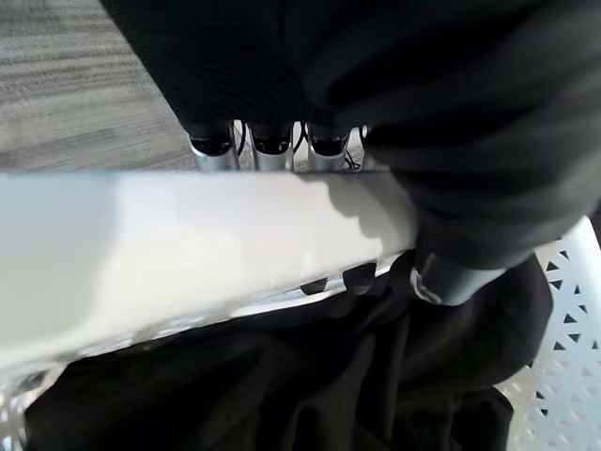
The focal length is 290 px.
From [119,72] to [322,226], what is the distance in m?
0.794

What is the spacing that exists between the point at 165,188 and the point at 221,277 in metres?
0.024

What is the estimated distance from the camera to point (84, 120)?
23.81 inches

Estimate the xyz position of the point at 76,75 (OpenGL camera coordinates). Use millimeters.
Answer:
(-468, 338, -602)

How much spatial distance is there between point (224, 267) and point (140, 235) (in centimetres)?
1.9

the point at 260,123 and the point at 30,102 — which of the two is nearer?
the point at 260,123

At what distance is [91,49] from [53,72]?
9.8 centimetres

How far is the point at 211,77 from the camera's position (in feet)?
0.209

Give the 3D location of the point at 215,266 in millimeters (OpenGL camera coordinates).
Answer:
(-21, -6, -70)

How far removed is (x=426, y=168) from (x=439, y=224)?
2.4 cm

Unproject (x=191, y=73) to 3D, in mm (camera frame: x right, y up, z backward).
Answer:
(-25, 36, -64)

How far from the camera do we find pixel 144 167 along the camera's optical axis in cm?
66.6

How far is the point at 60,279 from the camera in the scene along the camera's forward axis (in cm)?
5.5

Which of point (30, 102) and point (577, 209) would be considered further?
point (30, 102)

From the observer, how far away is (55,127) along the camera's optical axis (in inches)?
22.55

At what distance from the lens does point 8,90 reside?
0.532 m

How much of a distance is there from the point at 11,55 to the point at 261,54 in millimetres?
784

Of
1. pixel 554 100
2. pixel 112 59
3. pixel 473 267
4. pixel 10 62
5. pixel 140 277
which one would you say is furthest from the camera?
pixel 112 59

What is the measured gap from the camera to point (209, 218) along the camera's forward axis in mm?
69

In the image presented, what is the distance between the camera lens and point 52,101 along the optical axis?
1.878ft

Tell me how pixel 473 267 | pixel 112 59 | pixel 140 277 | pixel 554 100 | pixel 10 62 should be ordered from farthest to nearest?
pixel 112 59 > pixel 10 62 > pixel 473 267 > pixel 140 277 > pixel 554 100

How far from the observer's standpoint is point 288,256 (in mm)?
79

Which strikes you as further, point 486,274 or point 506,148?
point 486,274
